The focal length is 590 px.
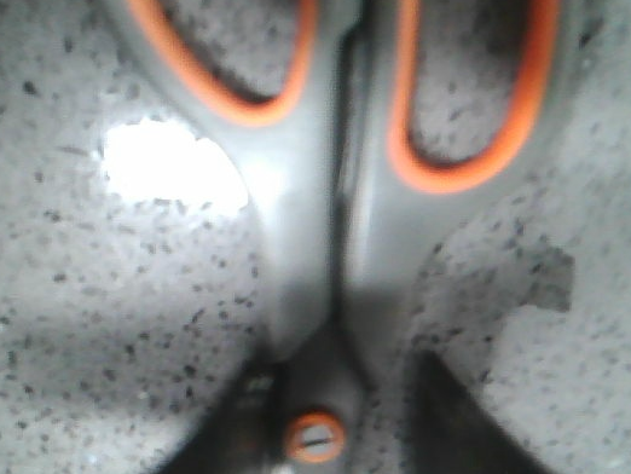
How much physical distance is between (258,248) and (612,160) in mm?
70

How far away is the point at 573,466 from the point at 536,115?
79 mm

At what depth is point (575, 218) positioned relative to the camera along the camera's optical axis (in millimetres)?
114

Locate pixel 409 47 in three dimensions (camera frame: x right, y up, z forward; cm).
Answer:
(1.6, 3.2, 9.9)

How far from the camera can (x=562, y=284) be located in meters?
0.118

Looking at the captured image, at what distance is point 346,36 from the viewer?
0.323ft

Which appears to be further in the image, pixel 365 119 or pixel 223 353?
pixel 223 353

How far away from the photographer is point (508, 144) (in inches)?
3.99

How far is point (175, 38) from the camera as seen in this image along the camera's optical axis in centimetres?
10.2

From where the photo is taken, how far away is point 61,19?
107 mm

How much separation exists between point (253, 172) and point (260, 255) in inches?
0.66

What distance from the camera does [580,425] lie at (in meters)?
0.127

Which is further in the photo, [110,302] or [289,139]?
[110,302]

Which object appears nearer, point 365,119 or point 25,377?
point 365,119

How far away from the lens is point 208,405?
0.127 m

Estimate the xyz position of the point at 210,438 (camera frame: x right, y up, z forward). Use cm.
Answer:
(-1.5, -2.9, 8.5)

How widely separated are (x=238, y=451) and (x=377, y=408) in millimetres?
51

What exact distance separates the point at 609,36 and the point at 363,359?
0.075m

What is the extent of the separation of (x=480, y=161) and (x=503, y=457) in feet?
0.163

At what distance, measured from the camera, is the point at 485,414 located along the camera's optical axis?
0.127 meters

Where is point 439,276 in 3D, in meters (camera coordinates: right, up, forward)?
(0.025, -0.008, 0.118)
